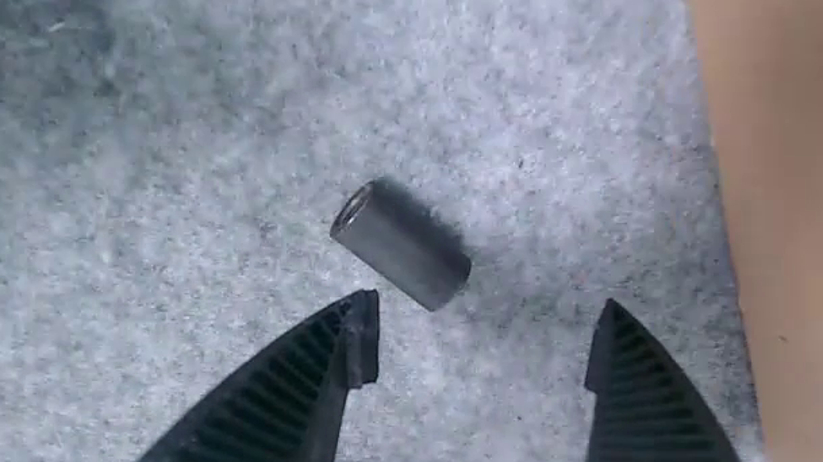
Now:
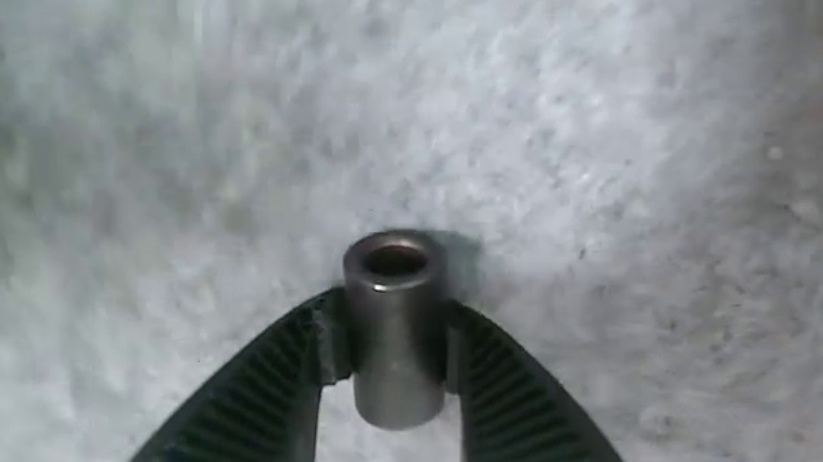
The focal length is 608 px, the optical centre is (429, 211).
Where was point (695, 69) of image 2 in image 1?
[598, 34]
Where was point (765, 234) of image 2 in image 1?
[645, 160]
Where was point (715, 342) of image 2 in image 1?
[611, 245]
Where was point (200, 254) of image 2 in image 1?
[236, 147]
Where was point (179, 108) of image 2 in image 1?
[238, 30]
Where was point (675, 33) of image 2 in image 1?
[585, 7]
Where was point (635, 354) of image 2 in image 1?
[554, 252]
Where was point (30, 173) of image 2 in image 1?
[115, 71]
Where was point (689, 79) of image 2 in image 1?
[595, 40]
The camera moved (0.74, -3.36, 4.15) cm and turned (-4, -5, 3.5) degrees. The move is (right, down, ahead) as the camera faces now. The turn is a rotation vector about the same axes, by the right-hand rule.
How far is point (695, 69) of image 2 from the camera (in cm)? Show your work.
In image 1: (598, 34)
Lens distortion: small
Without the rotation = (598, 34) rotated by (4, 5, -3.5) degrees = (648, -31)
Shift in y = -31 - 69 = -100 px
Pixels from centre = -31 - 211 = -242 px
Depth = (focal length * move down - pixels from centre * move ahead) / shift = (608 * (-3.36) - (-242) * 4.15) / (-100) = (-2042.88 - (-1004.3)) / (-100) = -1038.58 / (-100) = 10.4 cm
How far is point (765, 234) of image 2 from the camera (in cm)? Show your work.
In image 1: (645, 160)
Lens distortion: small
Without the rotation = (645, 160) rotated by (4, 5, -3.5) degrees = (704, 99)
Shift in y = 99 - 234 = -135 px
Pixels from centre = 99 - 211 = -112 px
Depth = (focal length * move down - pixels from centre * move ahead) / shift = (608 * (-3.36) - (-112) * 4.15) / (-135) = (-2042.88 - (-464.8)) / (-135) = -1578.08 / (-135) = 11.7 cm
